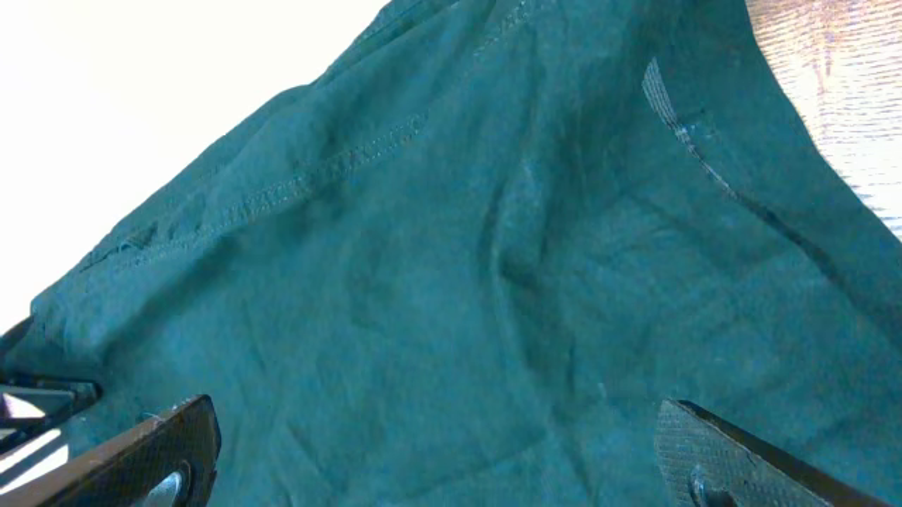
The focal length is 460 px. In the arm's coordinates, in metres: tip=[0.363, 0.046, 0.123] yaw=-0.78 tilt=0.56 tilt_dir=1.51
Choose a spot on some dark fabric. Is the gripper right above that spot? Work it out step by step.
Dark fabric: pixel (448, 266)
Going straight down, the gripper lands at: (554, 322)
Gap right in the picture ≈ -0.055 m
Gap up in the picture ≈ 0.026 m
Picture right, in the arm's axes = (cos(yaw), sin(yaw)) = (cos(-0.78), sin(-0.78)) = (0.711, -0.703)
Picture up, in the arm's axes = (-sin(yaw), cos(yaw)) = (0.703, 0.711)
Move = gap right × picture right + gap up × picture up = -0.055 × (0.711, -0.703) + 0.026 × (0.703, 0.711) = (-0.021, 0.057) m
Goal = tip + move = (0.363, 0.046) + (-0.021, 0.057) = (0.342, 0.103) m
Length of the move = √((-0.021)² + 0.057²) = 0.061 m
Lined up (within 0.02 m)? 0.061 ≥ 0.02, so no
